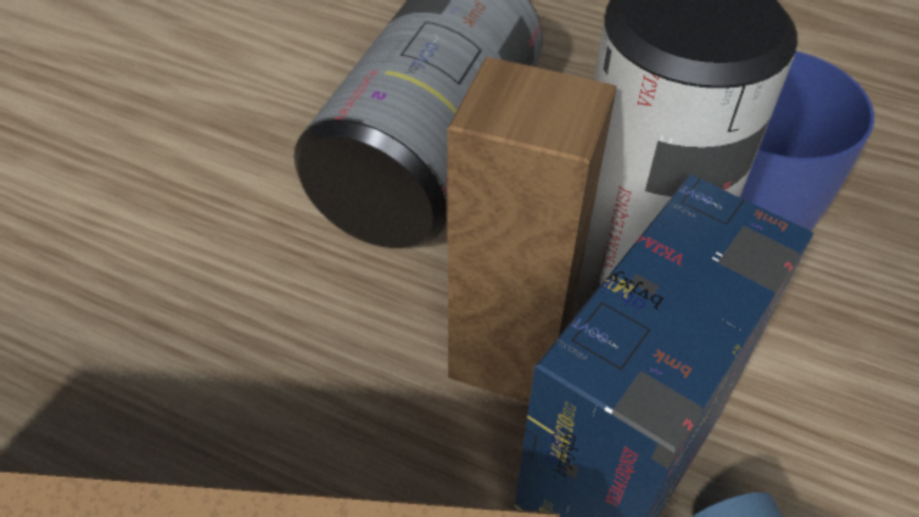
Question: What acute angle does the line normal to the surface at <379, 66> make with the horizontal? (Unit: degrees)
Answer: 72

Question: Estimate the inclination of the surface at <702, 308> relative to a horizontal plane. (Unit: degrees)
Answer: 0

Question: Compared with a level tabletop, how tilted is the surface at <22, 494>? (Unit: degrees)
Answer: 0

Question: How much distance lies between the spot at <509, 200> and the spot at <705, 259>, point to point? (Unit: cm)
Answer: 5

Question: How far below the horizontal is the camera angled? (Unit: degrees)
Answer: 51

